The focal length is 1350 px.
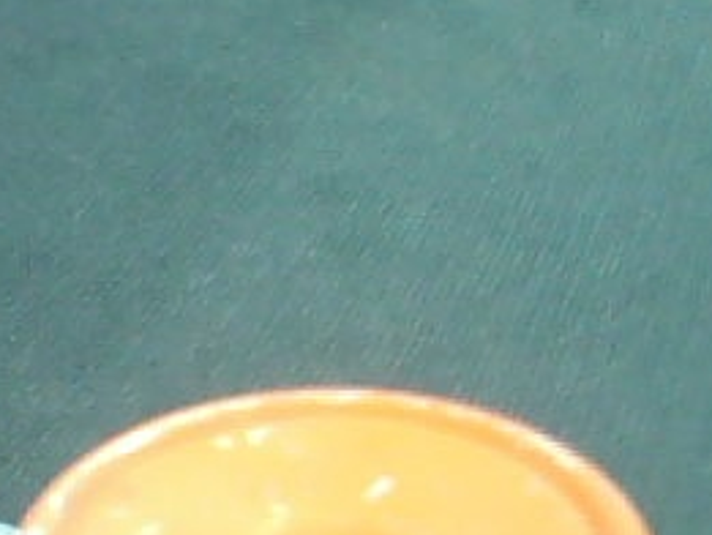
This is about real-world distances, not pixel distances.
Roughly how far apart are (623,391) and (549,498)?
20.1 cm

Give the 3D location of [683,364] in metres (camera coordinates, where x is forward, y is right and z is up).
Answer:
(0.301, 0.072, -0.022)

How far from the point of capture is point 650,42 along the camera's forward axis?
0.429 metres

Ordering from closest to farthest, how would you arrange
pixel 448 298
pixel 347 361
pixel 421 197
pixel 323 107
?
pixel 347 361 < pixel 448 298 < pixel 421 197 < pixel 323 107

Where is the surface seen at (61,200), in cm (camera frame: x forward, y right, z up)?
(32.9, -7.2, 1.6)

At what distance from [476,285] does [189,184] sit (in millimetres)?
78

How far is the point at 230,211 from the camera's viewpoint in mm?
332

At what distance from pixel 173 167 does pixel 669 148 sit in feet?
0.446

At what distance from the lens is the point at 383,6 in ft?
1.414

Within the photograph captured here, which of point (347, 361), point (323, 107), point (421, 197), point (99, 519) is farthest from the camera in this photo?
point (323, 107)

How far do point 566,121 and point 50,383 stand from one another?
175 mm

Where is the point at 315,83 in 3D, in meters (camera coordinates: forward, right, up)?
(0.388, -0.012, 0.052)

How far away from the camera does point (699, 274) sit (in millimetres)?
329

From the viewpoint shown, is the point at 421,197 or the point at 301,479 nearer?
the point at 301,479

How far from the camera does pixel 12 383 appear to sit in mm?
274

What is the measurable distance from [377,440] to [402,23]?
13.17 inches

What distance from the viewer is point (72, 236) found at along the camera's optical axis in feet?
1.040

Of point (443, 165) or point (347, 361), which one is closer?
point (347, 361)

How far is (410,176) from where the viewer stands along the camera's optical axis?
1.159 ft

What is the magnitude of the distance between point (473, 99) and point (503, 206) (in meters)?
0.055

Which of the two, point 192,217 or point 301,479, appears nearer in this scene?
point 301,479

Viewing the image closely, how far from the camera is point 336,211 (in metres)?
0.336

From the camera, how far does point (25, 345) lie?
28.4 centimetres
